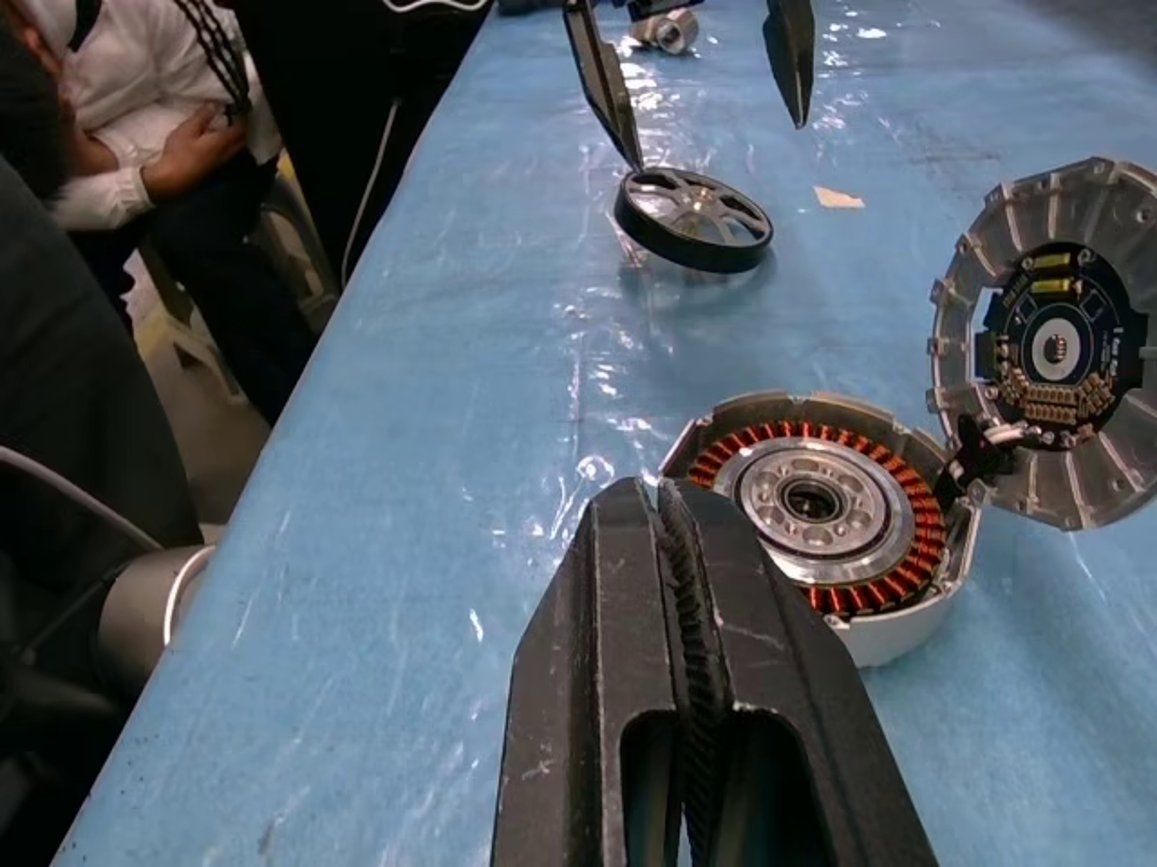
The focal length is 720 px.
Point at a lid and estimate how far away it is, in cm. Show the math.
Location: (1042, 347)
Edge pixels: (1043, 174), (1043, 521)
Span in pixels = 521 - 174 = 347 px
Actual span ≈ 8.8 cm
Distance = focal length * actual span / span in pixels = 720 * 8.8 / 347 = 18.3 cm
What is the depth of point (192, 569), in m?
0.345
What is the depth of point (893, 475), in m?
0.225
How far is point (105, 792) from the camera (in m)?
0.187
